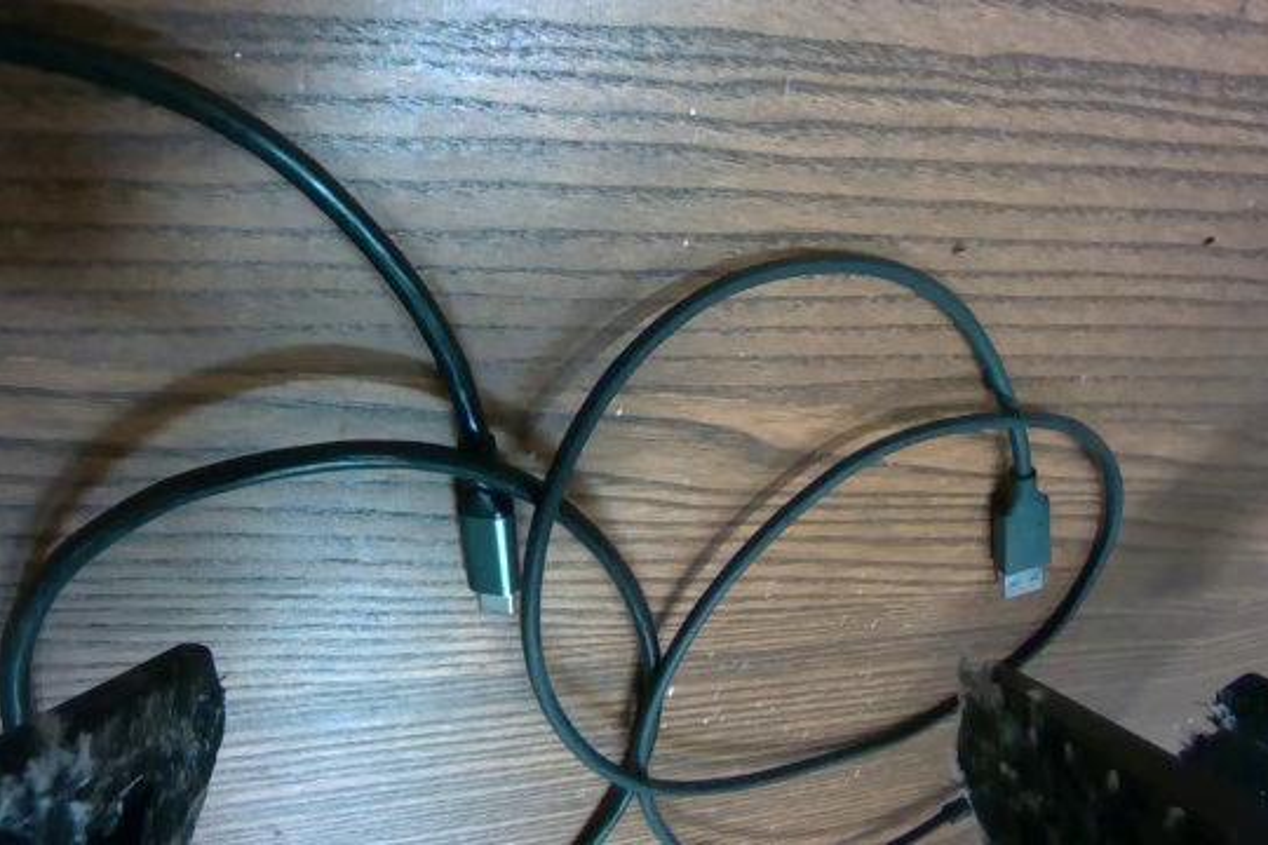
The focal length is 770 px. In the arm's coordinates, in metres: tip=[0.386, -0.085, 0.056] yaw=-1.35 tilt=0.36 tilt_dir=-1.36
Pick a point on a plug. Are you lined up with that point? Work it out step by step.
Plug: at (1017, 503)
Going straight down, the gripper lands at: (492, 484)
Gap right in the image: about 0.143 m
Gap up in the image: about -0.037 m
Image right, in the arm's axes = (cos(yaw), sin(yaw)) = (cos(-1.35), sin(-1.35)) = (0.219, -0.976)
Image up, in the arm's axes = (-sin(yaw), cos(yaw)) = (0.976, 0.219)
Move = gap right * image right + gap up * image up = 0.143 * (0.219, -0.976) + (-0.037) * (0.976, 0.219) = (-0.005, -0.148) m
New position = tip + move = (0.386, -0.085) + (-0.005, -0.148) = (0.381, -0.233) m
Distance to move = sqrt((-0.005)^2 + (-0.148)^2) = 0.148 m
Lined up (within 0.02 m)? 0.148 >= 0.02, so no
